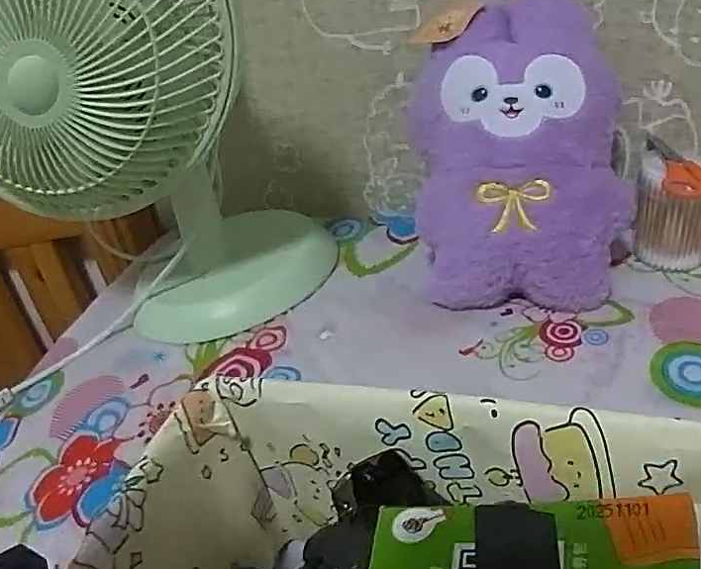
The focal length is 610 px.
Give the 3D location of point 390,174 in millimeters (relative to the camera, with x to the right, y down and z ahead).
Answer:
(32, -95, 520)

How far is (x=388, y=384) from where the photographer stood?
0.343m

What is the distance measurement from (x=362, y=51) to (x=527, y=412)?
0.379 metres

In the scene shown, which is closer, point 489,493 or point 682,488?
point 682,488

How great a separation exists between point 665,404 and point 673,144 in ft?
0.769

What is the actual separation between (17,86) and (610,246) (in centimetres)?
39.3

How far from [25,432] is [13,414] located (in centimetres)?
3.4

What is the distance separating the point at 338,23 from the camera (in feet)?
1.519

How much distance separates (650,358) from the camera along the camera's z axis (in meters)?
0.317

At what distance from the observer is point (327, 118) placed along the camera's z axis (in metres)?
0.510

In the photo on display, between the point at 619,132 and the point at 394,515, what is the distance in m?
0.397

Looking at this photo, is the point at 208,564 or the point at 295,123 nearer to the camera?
the point at 208,564

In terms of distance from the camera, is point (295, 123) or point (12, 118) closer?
point (12, 118)

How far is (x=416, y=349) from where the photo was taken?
36.7 cm

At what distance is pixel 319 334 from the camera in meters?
0.401

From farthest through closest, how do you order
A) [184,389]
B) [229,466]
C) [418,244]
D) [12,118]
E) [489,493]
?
1. [418,244]
2. [184,389]
3. [12,118]
4. [229,466]
5. [489,493]

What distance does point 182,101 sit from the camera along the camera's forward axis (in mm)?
320

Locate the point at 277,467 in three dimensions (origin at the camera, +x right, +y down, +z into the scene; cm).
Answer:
(-2.8, 6.6, 21.9)

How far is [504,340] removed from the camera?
1.169 feet

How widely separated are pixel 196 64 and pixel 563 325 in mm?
264

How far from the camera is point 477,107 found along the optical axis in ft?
1.204

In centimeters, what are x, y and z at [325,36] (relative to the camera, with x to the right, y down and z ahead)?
(-2.9, -20.4, 47.3)

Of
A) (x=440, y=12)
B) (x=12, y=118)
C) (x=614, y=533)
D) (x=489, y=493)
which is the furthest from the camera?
(x=440, y=12)
